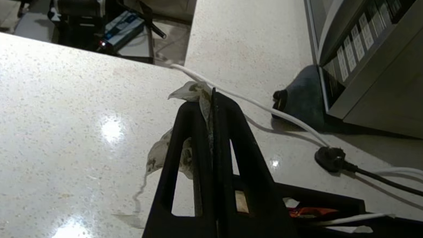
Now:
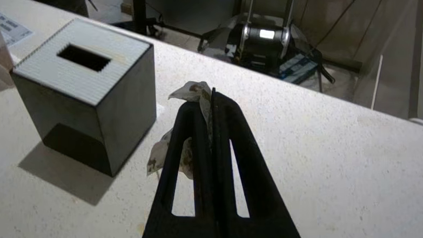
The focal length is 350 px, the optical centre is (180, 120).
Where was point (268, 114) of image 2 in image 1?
[13, 80]
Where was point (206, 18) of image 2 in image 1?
out of view
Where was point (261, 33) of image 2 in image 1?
out of view
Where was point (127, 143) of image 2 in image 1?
out of view
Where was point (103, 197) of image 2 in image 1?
out of view
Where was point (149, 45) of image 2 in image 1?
out of view
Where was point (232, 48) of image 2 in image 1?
[56, 11]
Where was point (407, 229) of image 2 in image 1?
[145, 179]
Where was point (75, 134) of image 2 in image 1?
out of view
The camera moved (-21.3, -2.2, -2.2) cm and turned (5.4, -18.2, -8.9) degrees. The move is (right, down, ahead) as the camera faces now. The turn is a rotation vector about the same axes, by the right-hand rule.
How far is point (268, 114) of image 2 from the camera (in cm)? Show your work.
Match in image 1: (13, 80)
Lens distortion: small
Without the rotation = (13, 80) rotated by (-5.4, 18.2, 8.9) degrees = (140, 101)
Shift in x = 140 - 268 = -128 px
Pixels from centre = 140 - 180 = -40 px
Depth = (focal length * move right - pixels from centre * move ahead) / shift = (350 * (-21.3) - (-40) * (-2.2)) / (-128) = (-7455 - 88) / (-128) = -7543 / (-128) = 58.9 cm
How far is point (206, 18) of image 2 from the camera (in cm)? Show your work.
Match in image 1: out of view, so can't triangulate
Depth ~ 189.4 cm
